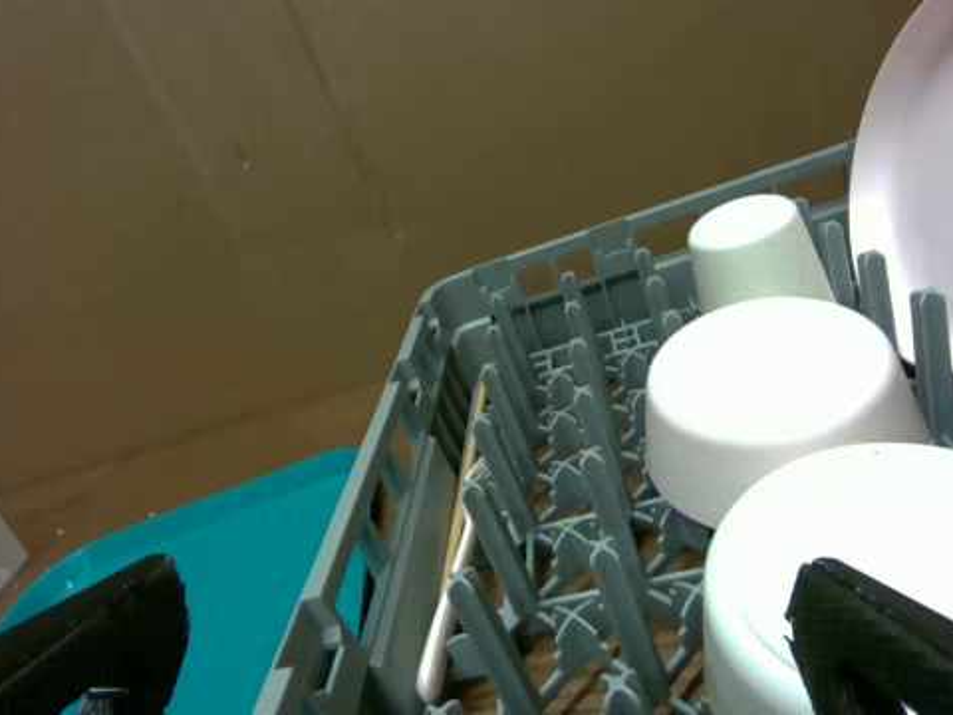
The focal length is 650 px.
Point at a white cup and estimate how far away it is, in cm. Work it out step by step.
Position in the image: (779, 384)
Edge pixels: (646, 446), (891, 348)
Apparent size = √((891 − 646)² + (446 − 348)²) = 264 px
Real size ≈ 10.4 cm
Depth = focal length × real size ÷ apparent size = 650 × 10.4 ÷ 264 = 25.6 cm
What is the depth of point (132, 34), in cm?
54.2
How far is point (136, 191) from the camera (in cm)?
60.1
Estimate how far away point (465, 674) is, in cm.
29.0
